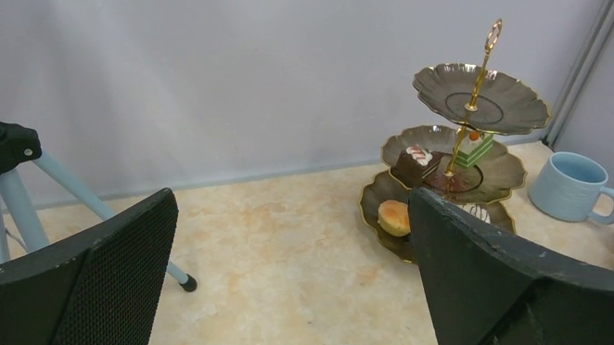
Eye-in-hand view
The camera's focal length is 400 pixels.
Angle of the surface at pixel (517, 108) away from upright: 67°
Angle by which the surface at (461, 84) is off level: 25°
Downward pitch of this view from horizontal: 38°
